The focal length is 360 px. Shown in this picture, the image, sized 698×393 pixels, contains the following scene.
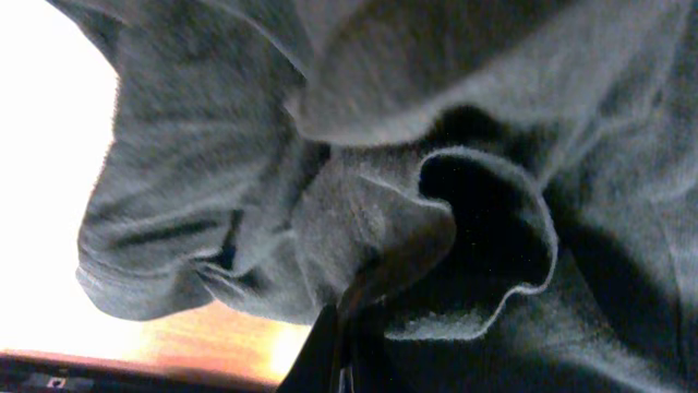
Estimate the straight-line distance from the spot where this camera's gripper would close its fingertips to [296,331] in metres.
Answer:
0.120

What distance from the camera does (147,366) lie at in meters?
0.241

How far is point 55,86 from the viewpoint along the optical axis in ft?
0.325

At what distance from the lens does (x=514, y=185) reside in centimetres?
10.9

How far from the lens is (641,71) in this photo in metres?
0.092

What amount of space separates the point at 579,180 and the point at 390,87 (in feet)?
0.244

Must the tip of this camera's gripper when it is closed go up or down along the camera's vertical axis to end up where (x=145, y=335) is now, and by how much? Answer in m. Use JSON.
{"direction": "down", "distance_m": 0.049}

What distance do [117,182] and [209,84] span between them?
3.8cm

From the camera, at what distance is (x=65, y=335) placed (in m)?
0.209

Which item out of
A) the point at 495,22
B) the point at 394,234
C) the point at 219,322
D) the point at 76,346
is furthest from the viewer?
the point at 76,346

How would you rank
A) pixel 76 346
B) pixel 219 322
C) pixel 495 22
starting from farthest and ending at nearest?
pixel 76 346
pixel 219 322
pixel 495 22

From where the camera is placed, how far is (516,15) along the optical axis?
81mm

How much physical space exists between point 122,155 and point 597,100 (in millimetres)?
131

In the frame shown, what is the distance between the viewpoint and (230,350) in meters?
0.222

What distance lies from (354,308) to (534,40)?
0.264 ft

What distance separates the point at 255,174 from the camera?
109mm

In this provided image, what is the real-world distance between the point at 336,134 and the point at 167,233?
6.1 cm

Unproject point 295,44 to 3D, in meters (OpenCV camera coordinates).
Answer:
(-0.014, -0.038, 0.087)

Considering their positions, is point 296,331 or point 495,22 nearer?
point 495,22

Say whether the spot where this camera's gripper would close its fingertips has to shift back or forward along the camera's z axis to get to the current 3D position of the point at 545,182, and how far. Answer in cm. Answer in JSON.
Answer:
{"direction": "forward", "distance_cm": 2.0}

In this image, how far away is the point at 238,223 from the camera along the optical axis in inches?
4.76

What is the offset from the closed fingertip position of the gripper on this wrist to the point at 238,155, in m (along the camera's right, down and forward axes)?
(-0.032, -0.046, 0.008)

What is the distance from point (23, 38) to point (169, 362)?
0.705ft

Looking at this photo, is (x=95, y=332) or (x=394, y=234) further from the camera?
(x=95, y=332)

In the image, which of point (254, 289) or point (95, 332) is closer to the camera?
point (254, 289)

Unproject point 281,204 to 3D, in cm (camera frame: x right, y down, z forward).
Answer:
(-2.3, 0.3, 11.8)

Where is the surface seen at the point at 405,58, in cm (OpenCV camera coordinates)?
(1.4, -3.4, 8.7)
